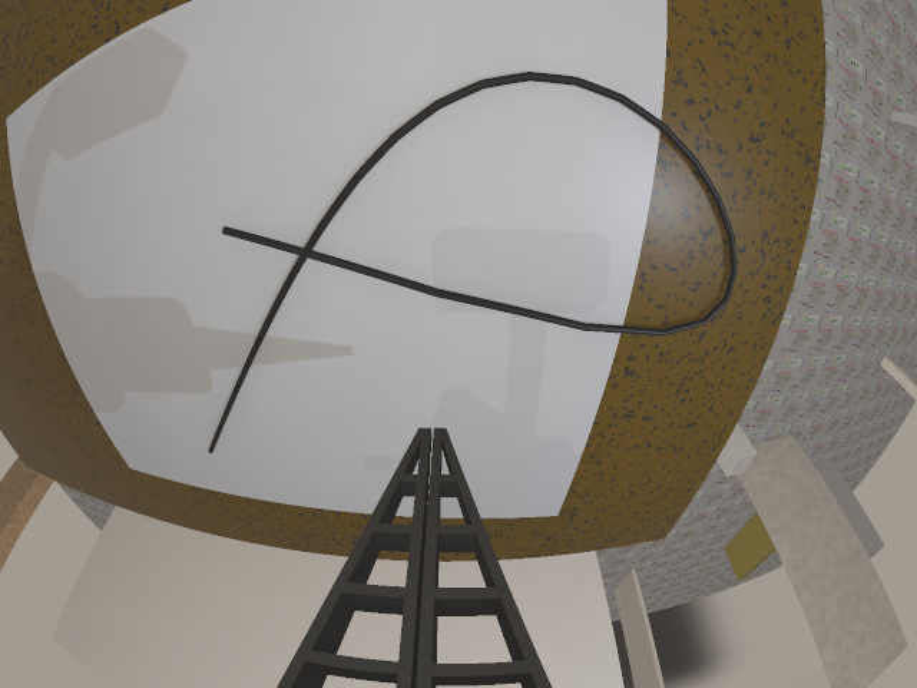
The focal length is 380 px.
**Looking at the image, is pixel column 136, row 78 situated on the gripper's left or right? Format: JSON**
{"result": "left"}

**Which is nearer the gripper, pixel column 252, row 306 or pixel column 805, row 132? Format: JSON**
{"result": "pixel column 252, row 306"}

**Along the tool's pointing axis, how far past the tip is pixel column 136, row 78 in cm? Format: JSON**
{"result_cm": 5.3}

